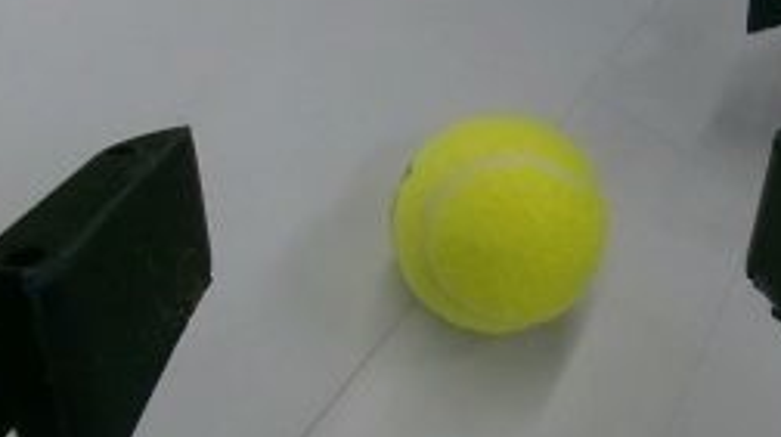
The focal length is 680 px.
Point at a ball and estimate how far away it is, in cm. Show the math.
Location: (500, 224)
Endpoints: (500, 116), (500, 333)
Size in the image = 333 − 116 = 217 px
Physical size ≈ 6.3 cm
Depth = focal length × physical size / size in the image = 680 × 6.3 / 217 = 19.7 cm
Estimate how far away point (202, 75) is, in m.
0.263
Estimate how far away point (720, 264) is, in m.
0.267
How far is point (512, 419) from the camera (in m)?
0.211
